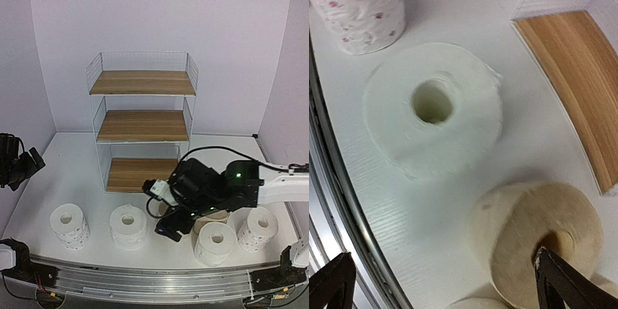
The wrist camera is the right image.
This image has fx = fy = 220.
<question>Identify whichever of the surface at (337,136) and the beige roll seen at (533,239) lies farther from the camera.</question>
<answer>Looks like the surface at (337,136).</answer>
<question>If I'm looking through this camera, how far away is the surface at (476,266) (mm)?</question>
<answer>The depth is 248 millimetres.</answer>
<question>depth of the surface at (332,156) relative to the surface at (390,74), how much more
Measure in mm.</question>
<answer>77 millimetres more distance.</answer>
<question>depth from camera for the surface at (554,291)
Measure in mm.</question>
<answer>It's 81 millimetres away.</answer>
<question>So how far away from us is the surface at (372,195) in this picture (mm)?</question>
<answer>243 millimetres.</answer>
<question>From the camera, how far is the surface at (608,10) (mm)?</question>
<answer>The camera is 363 millimetres from the surface at (608,10).</answer>
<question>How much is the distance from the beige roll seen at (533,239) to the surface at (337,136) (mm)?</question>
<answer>It comes to 245 millimetres.</answer>
